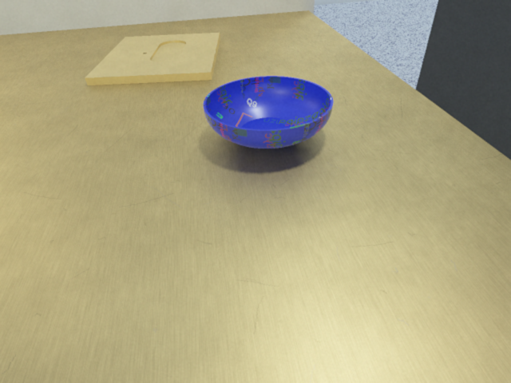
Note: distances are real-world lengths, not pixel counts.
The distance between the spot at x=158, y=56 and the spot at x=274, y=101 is 25.3 cm.
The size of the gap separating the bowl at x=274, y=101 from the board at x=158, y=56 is 10.6 cm.
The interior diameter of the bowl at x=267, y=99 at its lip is 11.7 cm.
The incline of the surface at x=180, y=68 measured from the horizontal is 0 degrees.
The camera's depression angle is 38 degrees.
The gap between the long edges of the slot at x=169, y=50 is 4.4 cm.
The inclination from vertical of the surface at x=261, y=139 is 13 degrees.
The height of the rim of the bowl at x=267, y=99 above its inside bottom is 3.3 cm.
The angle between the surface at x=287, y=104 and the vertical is 56 degrees.
